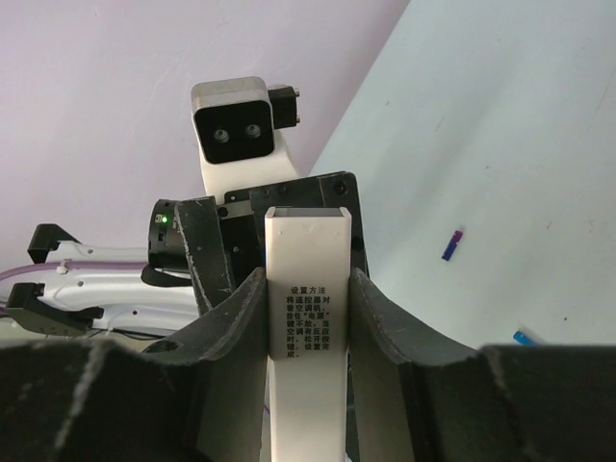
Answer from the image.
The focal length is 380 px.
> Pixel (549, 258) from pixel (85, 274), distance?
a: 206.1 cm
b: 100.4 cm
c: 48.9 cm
c
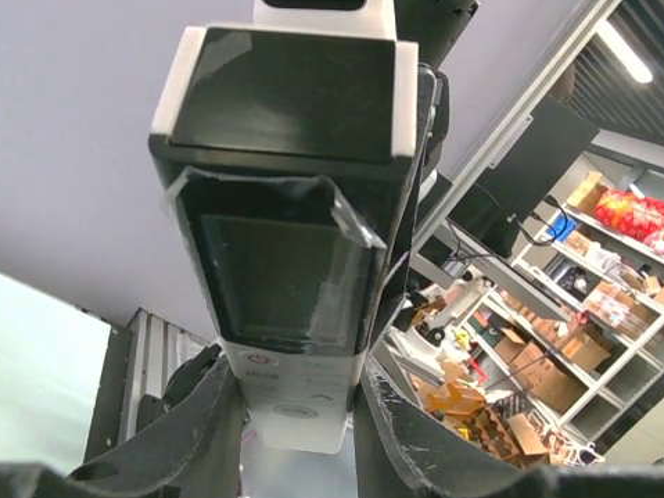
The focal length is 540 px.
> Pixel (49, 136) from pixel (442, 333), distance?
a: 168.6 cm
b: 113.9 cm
b
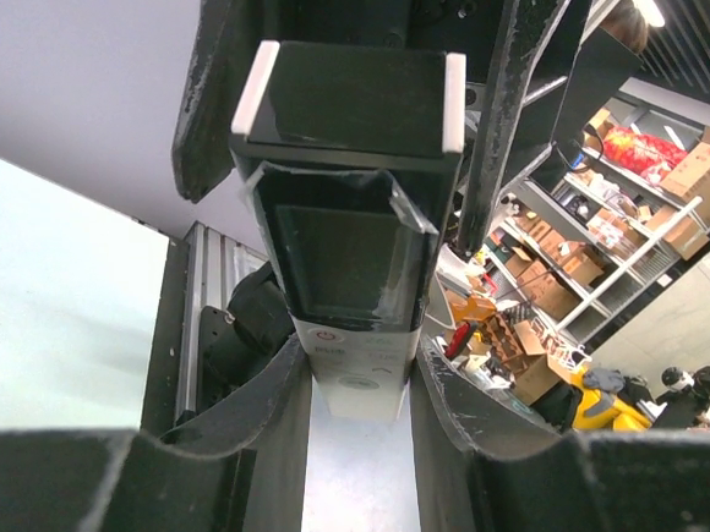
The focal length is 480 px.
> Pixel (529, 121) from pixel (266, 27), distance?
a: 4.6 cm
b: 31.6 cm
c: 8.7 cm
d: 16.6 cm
c
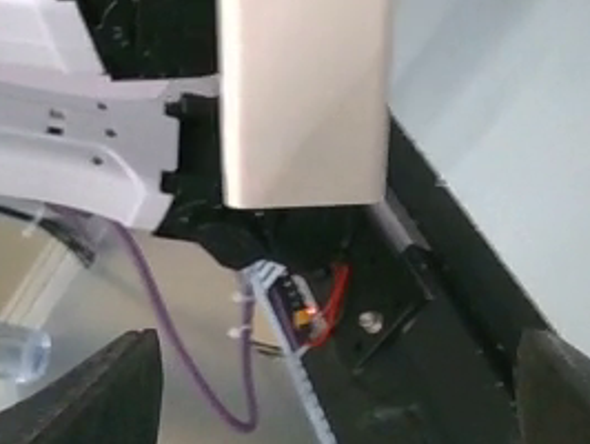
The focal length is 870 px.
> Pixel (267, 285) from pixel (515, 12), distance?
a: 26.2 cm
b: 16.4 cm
a
